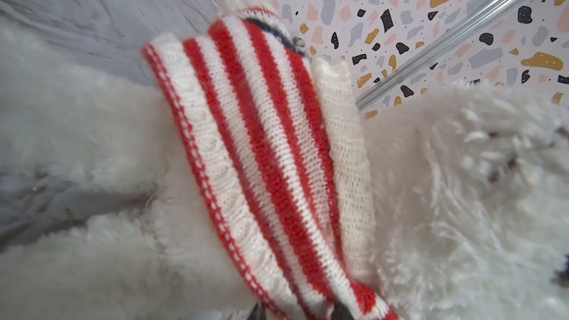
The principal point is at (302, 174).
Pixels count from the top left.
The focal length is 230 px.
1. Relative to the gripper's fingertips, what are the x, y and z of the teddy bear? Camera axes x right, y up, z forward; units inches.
(1.7, 1.7, -0.7)
